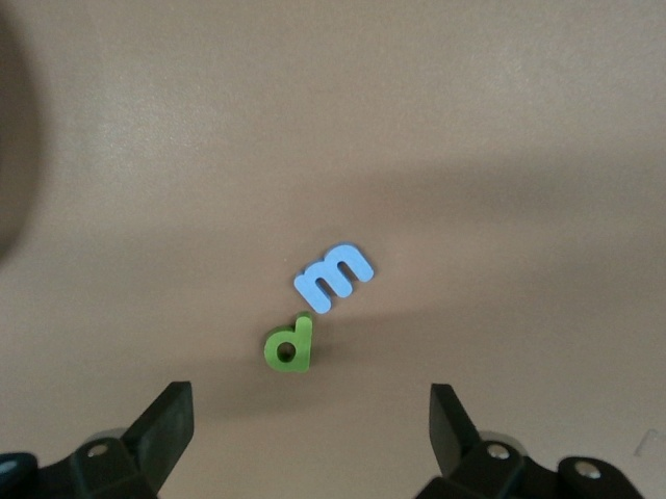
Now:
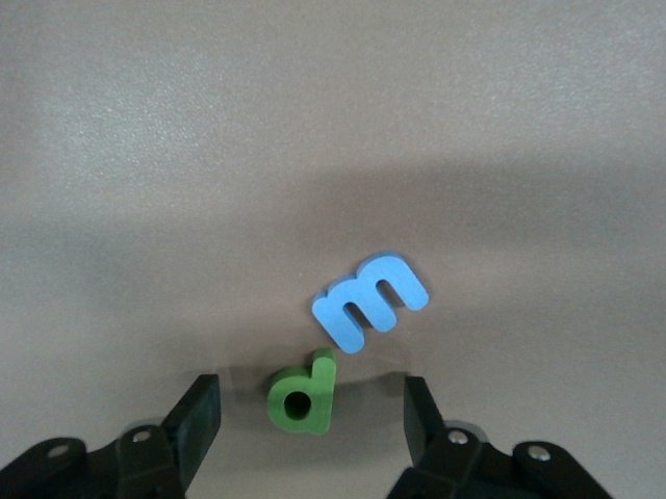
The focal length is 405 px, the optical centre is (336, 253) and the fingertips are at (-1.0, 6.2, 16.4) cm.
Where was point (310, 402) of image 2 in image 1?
[294, 348]
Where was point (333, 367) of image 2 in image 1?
[310, 323]
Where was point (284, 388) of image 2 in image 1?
[276, 340]
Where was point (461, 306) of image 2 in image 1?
[397, 278]
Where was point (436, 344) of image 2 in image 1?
[383, 306]
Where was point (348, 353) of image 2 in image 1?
[320, 313]
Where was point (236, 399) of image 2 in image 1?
[241, 350]
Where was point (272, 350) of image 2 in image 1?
[266, 314]
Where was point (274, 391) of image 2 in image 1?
[269, 342]
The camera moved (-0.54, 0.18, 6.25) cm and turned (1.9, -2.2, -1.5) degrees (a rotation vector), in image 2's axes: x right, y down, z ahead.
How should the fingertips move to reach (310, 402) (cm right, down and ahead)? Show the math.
In image 1: (294, 348)
Lens distortion: small
Without the rotation = (294, 348) rotated by (-1.9, 2.2, 1.5) degrees = (307, 361)
Parallax in y = 361 - 402 = -41 px
Pixels from centre = 361 - 253 = 108 px
Depth = (focal length * move down - pixels from centre * move ahead) / parallax = (405 * 0.18 - 108 * 6.25) / (-41) = (72.9 - 675) / (-41) = -602.1 / (-41) = 14.7 cm
Right of the camera = (x - centre x) * depth / focal length = (310 - 336) * 14.7 / 405 = -0.9 cm
Down from the camera = (y - centre y) * depth / focal length = (402 - 253) * 14.7 / 405 = 5.4 cm
From the fingertips = (right, down, depth) - fingertips = (-0.9, 5.4, 14.7) - (-1.0, 6.2, 16.4) = (0.1, -0.8, -1.7) cm
Between the fingers? yes
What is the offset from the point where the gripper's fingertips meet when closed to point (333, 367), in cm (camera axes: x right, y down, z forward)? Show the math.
In image 1: (310, 323)
Lens distortion: small
Without the rotation = (310, 323) rotated by (-1.9, 2.2, 1.5) degrees = (323, 336)
Parallax in y = 336 - 367 = -31 px
Pixels from centre = 336 - 253 = 83 px
Depth = (focal length * move down - pixels from centre * move ahead) / parallax = (405 * 0.18 - 83 * 6.25) / (-31) = (72.9 - 518.75) / (-31) = -445.85 / (-31) = 14.4 cm
Right of the camera = (x - centre x) * depth / focal length = (333 - 336) * 14.4 / 405 = -0.1 cm
Down from the camera = (y - centre y) * depth / focal length = (367 - 253) * 14.4 / 405 = 4.1 cm
From the fingertips = (right, down, depth) - fingertips = (-0.1, 4.1, 14.4) - (-1.0, 6.2, 16.4) = (0.9, -2.1, -2.0) cm
Between the fingers? no
